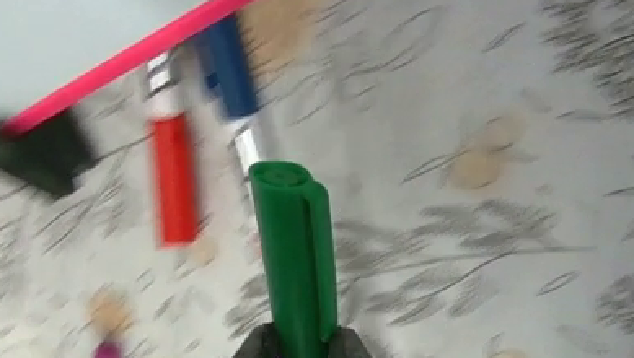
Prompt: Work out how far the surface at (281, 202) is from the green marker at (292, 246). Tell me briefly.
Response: About 9 mm.

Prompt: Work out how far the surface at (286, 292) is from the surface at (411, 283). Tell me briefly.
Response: About 80 mm.

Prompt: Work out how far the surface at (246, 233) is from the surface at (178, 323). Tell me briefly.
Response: About 46 mm.

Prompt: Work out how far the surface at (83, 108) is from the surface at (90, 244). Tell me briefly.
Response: About 47 mm.

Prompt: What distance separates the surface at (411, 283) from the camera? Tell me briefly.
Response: Approximately 201 mm.

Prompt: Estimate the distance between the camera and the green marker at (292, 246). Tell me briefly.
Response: The camera is 123 mm from the green marker at (292, 246).

